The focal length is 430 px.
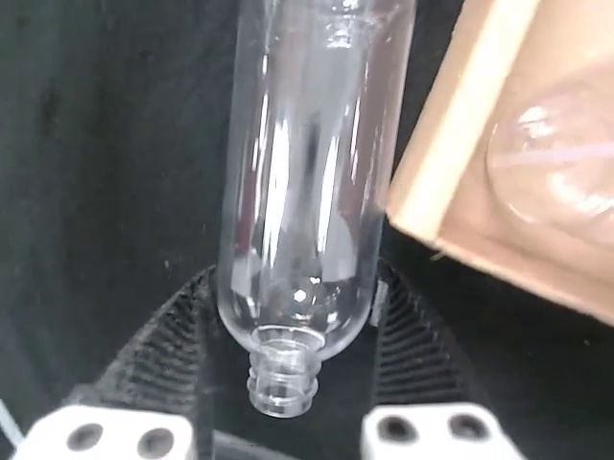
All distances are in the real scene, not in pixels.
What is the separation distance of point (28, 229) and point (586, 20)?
0.596 ft

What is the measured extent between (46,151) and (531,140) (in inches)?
5.86

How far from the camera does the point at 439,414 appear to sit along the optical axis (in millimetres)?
77

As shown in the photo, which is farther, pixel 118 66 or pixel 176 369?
pixel 118 66

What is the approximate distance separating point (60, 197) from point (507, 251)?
14.0 centimetres

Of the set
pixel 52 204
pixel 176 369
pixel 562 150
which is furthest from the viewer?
pixel 52 204

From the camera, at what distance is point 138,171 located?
14.0 centimetres

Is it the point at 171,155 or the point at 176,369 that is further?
the point at 171,155

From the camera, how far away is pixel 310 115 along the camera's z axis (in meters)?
0.102

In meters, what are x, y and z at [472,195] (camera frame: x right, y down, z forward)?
(0.051, -0.009, 0.130)

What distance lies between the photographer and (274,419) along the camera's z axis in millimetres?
152

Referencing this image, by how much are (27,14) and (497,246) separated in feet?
0.518

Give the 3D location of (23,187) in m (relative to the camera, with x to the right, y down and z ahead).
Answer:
(-0.091, -0.012, 0.144)

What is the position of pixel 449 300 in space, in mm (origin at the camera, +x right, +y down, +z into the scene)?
(47, 24, 139)

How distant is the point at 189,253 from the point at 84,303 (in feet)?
0.136

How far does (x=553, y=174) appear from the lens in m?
0.125

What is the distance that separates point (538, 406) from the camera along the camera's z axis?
0.143 meters

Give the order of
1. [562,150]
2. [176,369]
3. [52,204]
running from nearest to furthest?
[176,369] < [562,150] < [52,204]

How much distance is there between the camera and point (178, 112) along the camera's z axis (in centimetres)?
13.5

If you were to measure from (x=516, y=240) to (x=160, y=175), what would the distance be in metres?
0.111

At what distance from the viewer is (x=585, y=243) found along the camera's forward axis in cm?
12.9

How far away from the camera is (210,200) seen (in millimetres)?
140

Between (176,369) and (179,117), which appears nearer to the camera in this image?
(176,369)
